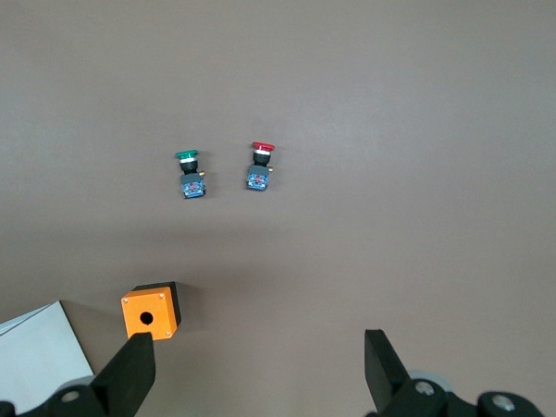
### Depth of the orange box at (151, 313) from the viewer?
23.2 in

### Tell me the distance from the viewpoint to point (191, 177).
23.7 in

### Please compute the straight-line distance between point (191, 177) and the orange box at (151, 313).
9.3 in

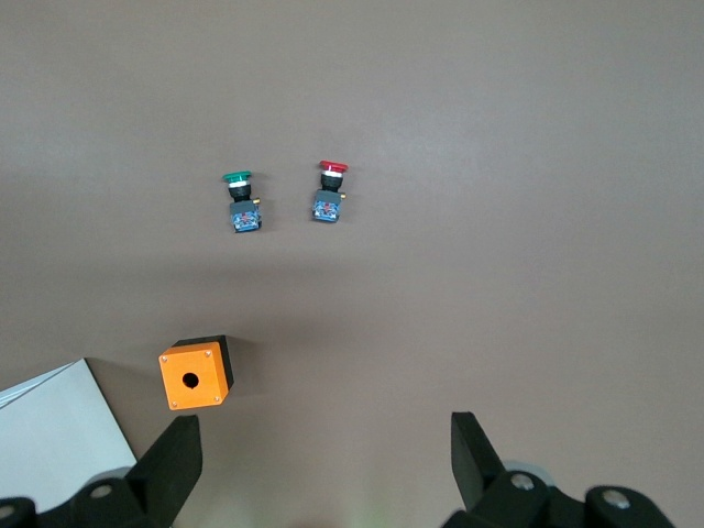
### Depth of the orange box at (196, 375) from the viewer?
23.1 in

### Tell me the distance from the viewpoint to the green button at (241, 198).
22.6 in

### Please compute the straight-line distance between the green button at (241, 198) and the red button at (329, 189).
4.7 in

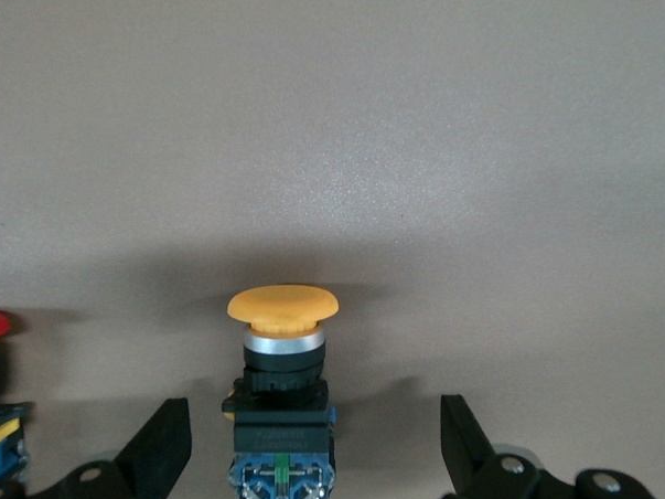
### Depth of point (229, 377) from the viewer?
7.0 in

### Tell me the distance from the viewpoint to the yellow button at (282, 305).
6.1 in

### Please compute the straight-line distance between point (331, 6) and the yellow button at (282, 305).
4.7 in

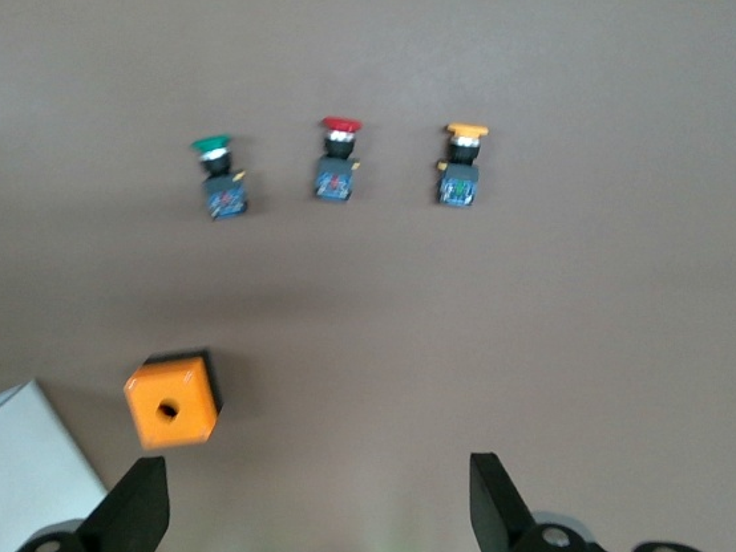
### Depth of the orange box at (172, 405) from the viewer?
21.3 in

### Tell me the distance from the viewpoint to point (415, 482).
25.2 in

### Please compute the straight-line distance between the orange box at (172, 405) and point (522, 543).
19.9 in

